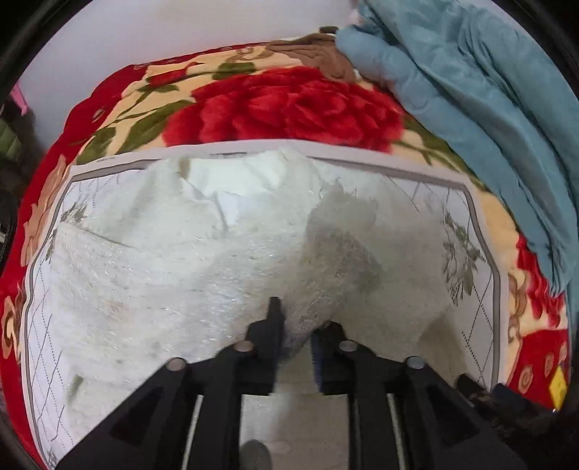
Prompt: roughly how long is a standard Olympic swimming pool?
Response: 50 metres

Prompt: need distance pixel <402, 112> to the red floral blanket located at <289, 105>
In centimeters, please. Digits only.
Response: 22.4

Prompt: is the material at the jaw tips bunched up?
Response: yes, it's bunched up

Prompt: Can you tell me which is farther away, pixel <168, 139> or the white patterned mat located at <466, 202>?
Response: pixel <168, 139>

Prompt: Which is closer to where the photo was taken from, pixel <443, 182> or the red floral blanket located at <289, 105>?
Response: pixel <443, 182>

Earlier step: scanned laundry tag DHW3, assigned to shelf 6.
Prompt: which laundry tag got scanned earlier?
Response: The scanned laundry tag was DHW3.

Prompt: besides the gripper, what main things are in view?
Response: fluffy white garment, white patterned mat, red floral blanket, blue fabric

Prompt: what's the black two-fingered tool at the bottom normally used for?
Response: It's used for gripping and moving objects.

